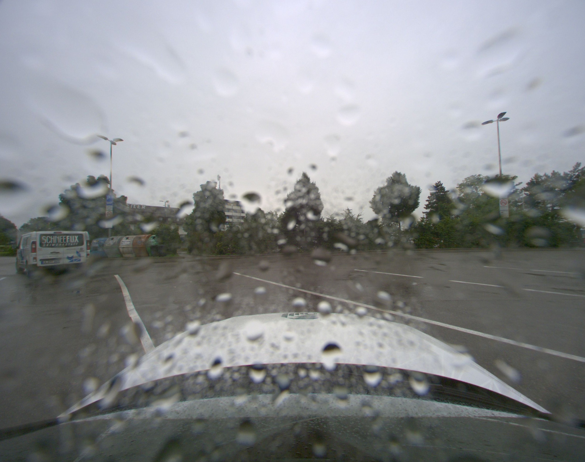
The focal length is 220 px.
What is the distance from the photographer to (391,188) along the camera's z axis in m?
17.6

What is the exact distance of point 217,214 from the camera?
20893mm

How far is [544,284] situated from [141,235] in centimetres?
2460

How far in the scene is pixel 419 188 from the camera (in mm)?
17019

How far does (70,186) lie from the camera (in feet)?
65.8

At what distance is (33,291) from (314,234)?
15.2 meters

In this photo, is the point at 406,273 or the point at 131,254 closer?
the point at 406,273

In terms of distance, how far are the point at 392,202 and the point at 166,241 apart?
17717 millimetres

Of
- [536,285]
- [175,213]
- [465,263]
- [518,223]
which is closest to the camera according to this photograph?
[536,285]

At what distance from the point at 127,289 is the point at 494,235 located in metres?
22.6

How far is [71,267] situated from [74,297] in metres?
1.34

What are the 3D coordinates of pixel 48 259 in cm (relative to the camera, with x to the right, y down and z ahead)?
(-1059, 123, 933)

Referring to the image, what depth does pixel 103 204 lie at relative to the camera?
816 inches

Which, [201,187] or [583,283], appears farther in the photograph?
[201,187]

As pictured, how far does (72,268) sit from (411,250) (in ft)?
62.2

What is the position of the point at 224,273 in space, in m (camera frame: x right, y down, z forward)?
(-2.87, 1.70, 8.66)

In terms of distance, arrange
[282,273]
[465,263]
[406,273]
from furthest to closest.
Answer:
[465,263]
[282,273]
[406,273]

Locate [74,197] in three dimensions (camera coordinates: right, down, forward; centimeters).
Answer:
(-1929, -278, 1903)

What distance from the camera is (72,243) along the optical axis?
9.92 meters

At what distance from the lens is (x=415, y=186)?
1741cm

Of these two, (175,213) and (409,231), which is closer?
(409,231)

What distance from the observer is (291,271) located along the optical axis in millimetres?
8650

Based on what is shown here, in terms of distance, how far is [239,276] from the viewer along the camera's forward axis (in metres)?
8.05
